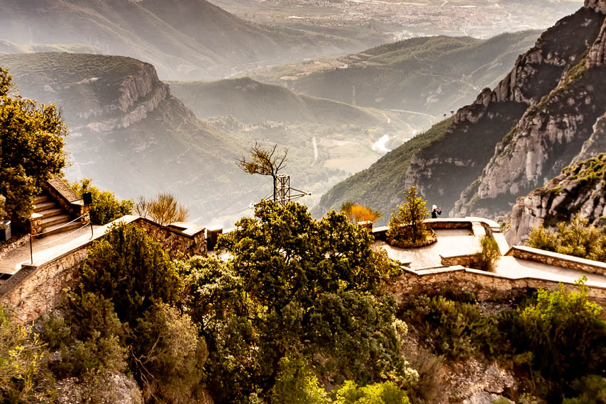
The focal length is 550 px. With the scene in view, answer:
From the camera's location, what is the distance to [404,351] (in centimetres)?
2102

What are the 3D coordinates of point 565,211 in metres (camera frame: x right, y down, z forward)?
(35.79, 1.31, 73.60)

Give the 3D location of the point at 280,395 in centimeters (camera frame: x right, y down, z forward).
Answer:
(-68, 597, 1743)

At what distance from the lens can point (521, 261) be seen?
24824 mm

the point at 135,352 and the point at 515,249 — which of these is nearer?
the point at 135,352

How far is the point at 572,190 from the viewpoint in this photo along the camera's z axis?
75.8 meters

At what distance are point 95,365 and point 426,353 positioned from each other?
38.6 feet

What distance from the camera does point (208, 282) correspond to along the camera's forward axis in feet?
63.6

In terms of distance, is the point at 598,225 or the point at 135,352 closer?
the point at 135,352

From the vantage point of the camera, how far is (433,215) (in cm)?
3061

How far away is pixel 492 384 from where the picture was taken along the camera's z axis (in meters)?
21.3

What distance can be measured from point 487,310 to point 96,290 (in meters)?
15.2

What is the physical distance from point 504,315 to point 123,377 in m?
15.1

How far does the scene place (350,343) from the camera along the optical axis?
17613 millimetres

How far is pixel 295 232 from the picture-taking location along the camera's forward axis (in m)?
18.8

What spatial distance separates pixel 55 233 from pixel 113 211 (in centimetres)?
324

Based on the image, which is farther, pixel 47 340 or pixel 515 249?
pixel 515 249

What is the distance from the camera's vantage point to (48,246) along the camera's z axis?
1877 centimetres

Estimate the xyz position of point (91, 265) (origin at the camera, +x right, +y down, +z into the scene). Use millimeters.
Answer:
(-6577, 1965, 17569)

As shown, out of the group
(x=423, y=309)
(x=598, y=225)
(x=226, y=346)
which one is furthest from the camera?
(x=598, y=225)

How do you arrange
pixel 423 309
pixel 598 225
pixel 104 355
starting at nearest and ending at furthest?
pixel 104 355
pixel 423 309
pixel 598 225

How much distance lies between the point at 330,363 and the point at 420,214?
1028 cm

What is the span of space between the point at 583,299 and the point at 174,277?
611 inches
